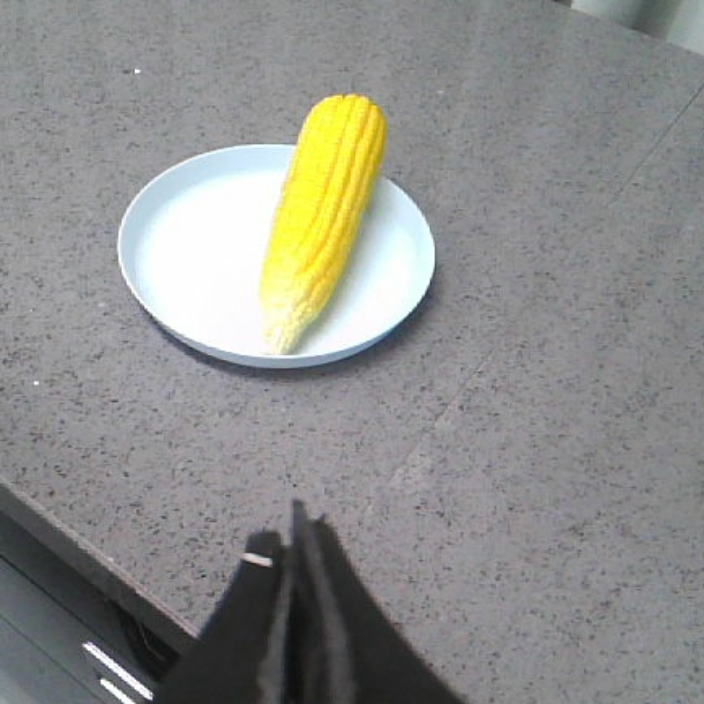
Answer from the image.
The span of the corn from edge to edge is 0.048 meters.
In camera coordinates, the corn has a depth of 0.442 meters.
